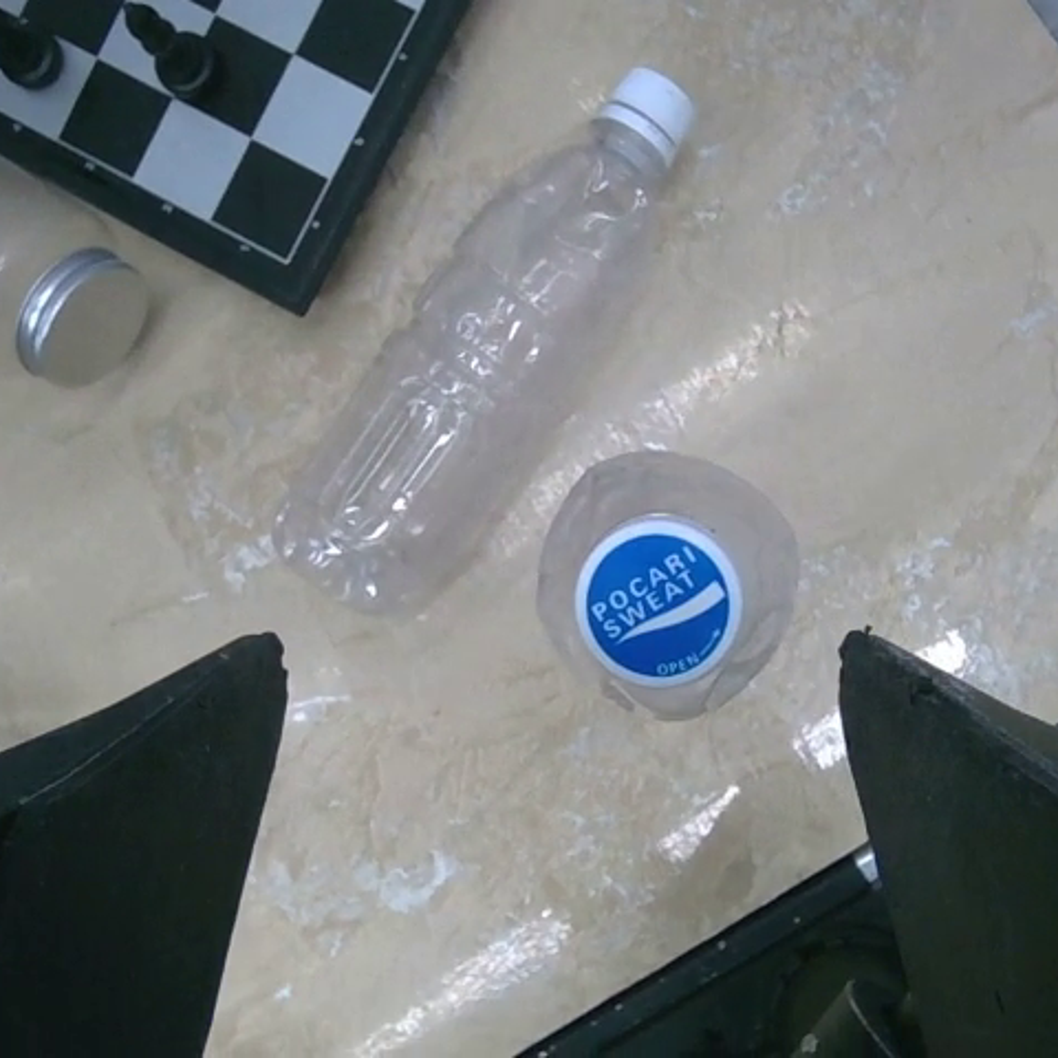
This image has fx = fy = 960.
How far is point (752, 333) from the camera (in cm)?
37.1
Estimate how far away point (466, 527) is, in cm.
35.6
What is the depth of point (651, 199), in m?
0.338
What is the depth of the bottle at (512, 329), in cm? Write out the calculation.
Real size ≈ 21.1 cm
Edges: (332, 593), (678, 87)
Apparent size = √((678 − 332)² + (593 − 87)²) = 613 px
Depth = focal length × real size / apparent size = 960 × 21.1 / 613 = 33.0 cm
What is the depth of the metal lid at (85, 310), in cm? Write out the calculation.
Real size ≈ 5.1 cm
Edges: (51, 380), (114, 254)
Apparent size = √((114 − 51)² + (380 − 254)²) = 141 px
Depth = focal length × real size / apparent size = 960 × 5.1 / 141 = 34.7 cm
